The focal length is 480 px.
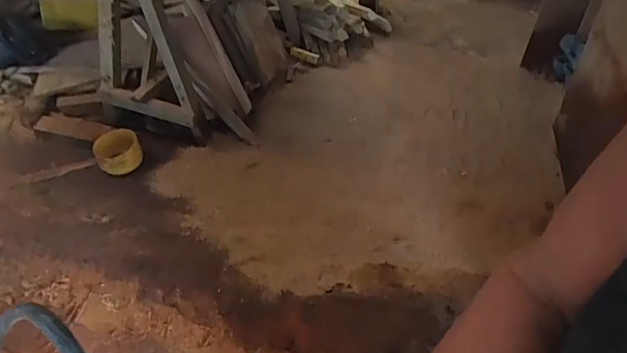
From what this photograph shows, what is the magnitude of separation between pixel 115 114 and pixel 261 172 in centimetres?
64.2

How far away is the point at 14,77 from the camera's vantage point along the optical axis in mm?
1987

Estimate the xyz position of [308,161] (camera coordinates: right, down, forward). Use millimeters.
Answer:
(-19, -54, 1734)

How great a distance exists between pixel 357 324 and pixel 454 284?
369mm

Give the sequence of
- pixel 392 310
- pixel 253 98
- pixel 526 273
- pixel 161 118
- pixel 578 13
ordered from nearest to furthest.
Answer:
pixel 526 273 → pixel 392 310 → pixel 161 118 → pixel 253 98 → pixel 578 13

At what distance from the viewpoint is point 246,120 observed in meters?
1.932

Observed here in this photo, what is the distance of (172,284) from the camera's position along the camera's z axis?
138.9 centimetres

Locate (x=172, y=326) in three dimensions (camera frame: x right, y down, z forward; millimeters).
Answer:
(-405, 432, 1374)

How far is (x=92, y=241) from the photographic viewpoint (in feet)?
4.919

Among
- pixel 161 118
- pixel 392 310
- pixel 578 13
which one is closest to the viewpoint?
pixel 392 310

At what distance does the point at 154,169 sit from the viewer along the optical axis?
5.657ft

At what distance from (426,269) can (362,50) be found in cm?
134.2

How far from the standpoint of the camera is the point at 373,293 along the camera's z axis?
1372mm

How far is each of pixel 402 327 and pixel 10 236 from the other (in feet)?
4.111

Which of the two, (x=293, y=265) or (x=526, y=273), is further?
(x=293, y=265)

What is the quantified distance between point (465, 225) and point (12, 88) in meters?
1.878

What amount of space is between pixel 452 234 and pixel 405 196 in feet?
0.670

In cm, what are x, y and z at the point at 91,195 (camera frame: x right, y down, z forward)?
(-76.8, 6.5, 164.9)

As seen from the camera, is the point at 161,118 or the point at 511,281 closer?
the point at 511,281

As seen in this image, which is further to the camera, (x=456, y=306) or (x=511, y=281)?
(x=456, y=306)

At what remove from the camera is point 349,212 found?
1.589m

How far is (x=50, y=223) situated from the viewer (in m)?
1.570

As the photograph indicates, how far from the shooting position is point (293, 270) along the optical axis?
141.2 centimetres
